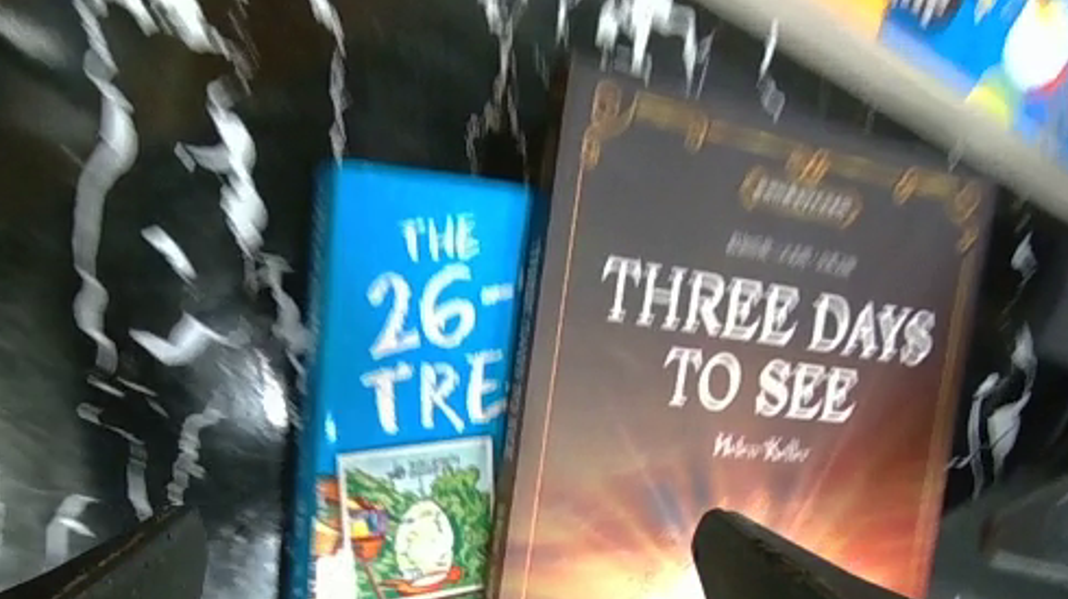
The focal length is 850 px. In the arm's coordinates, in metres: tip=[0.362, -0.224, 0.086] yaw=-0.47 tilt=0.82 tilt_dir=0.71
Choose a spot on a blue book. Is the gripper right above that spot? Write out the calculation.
Blue book: pixel (386, 541)
Where the gripper would land: (374, 474)
Error right in the image ≈ 0.003 m
Error up in the image ≈ -0.017 m
Image right, in the arm's axes = (cos(yaw), sin(yaw)) = (cos(-0.47), sin(-0.47)) = (0.892, -0.453)
Image up, in the arm's axes = (-sin(yaw), cos(yaw)) = (0.453, 0.892)
Move = error right × image right + error up × image up = 0.003 × (0.892, -0.453) + (-0.017) × (0.453, 0.892) = (-0.005, -0.017) m
Goal = tip + move = (0.362, -0.224) + (-0.005, -0.017) = (0.357, -0.241) m
Distance to move = √((-0.005)² + (-0.017)²) = 0.018 m
Lined up (within 0.02 m)? 0.018 < 0.02, so yes
